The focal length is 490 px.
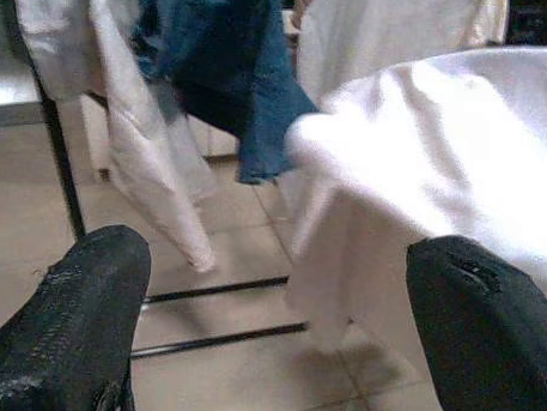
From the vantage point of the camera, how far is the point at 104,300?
2.82 inches

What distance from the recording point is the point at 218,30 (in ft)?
1.993

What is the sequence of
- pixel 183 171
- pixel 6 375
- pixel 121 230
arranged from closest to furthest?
1. pixel 6 375
2. pixel 121 230
3. pixel 183 171

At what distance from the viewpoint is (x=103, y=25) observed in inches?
20.35

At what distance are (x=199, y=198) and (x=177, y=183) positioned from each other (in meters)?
0.134

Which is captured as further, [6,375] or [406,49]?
[406,49]

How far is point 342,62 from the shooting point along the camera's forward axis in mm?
802

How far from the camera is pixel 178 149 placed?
732 millimetres

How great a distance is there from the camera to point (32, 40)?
1.737 feet

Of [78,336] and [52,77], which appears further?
[52,77]

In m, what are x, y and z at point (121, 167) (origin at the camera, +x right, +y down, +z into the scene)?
(-0.202, -0.051, 0.636)

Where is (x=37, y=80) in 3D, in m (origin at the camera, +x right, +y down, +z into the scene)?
(-0.317, -0.168, 0.636)

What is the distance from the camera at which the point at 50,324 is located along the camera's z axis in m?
0.062

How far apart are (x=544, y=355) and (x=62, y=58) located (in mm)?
600

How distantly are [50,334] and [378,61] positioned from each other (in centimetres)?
79.2

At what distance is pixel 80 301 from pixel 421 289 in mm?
63

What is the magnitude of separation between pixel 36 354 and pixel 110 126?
574 mm

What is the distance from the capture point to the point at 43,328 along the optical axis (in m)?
0.061

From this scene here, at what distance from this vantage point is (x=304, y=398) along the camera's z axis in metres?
0.960

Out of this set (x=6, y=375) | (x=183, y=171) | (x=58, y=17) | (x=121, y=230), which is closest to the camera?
(x=6, y=375)

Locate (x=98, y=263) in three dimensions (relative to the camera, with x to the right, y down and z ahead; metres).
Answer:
(-0.028, 0.009, 0.077)

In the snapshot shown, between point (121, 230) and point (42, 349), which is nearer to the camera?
point (42, 349)

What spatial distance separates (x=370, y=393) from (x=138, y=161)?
682 millimetres
